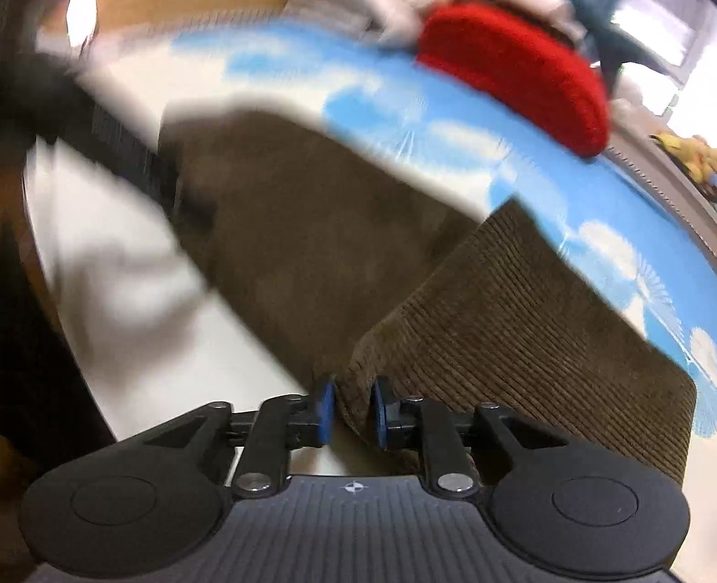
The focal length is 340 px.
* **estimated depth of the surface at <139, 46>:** 62.9 cm
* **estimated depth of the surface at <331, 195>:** 30.0 cm
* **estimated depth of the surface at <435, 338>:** 19.1 cm
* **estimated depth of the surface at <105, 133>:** 14.5 cm
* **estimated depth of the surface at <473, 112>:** 66.2 cm
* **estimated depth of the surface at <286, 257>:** 25.1 cm
